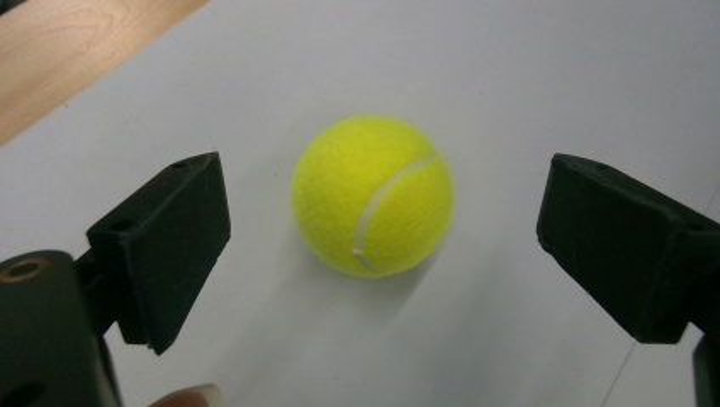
**2.9 centimetres of clearance, enough for the tennis ball?**
no

**how far away is the tennis ball from the camera in this shot
I need it in centimetres.**
roughly 12.5 centimetres

